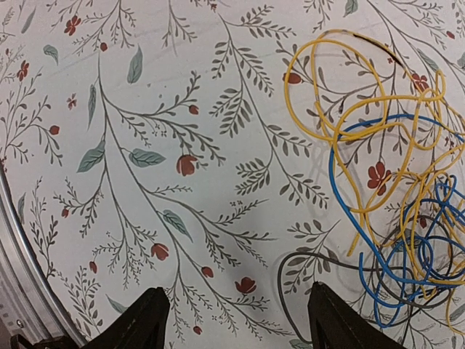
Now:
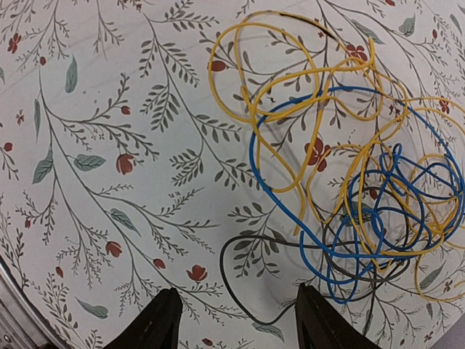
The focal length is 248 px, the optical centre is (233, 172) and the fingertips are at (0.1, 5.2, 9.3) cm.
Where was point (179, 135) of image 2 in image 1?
[249, 143]
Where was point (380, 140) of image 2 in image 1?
[434, 170]
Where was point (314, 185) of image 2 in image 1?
[373, 209]
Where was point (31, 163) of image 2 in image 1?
[79, 151]
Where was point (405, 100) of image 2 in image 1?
[461, 133]
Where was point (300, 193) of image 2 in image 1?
[360, 214]
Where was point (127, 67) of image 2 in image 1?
[199, 65]
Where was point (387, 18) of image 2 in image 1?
[448, 50]
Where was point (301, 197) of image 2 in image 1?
[360, 219]
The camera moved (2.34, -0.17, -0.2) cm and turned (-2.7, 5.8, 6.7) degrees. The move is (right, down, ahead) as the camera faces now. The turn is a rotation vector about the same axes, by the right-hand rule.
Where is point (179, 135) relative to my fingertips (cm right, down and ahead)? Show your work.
In image 1: (249, 143)
Lens distortion: small
With the camera's turn undone = (249, 143) rotated by (2.7, -5.8, -6.7) degrees = (220, 131)
Parallax in x = 220 - 179 = 41 px
Pixels from centre = 220 - 233 = -13 px
Depth = (focal length * move right - pixels from centre * move ahead) / parallax = (248 * 2.34 - (-13) * (-0.2)) / 41 = (580.32 - 2.6) / 41 = 577.72 / 41 = 14.1 cm
Right of the camera = (x - centre x) * depth / focal length = (179 - 233) * 14.1 / 248 = -3.1 cm
Down from the camera = (y - centre y) * depth / focal length = (135 - 172) * 14.1 / 248 = -2.1 cm
Offset = (right, down, depth) - fingertips = (-3.1, -2.1, 14.1) - (0.1, 5.2, 9.3) = (-3.2, -7.3, 4.8) cm
Between the fingers? no
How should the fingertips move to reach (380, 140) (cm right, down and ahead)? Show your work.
In image 1: (434, 170)
Lens distortion: too large to triangulate
Depth by eye ≈ 14.3 cm
Right of the camera ≈ 9.7 cm
Down from the camera ≈ -2.1 cm
Offset = (right, down, depth) - fingertips = (9.7, -2.1, 14.3) - (0.1, 5.2, 9.3) = (9.6, -7.3, 5.0) cm
Between the fingers? no
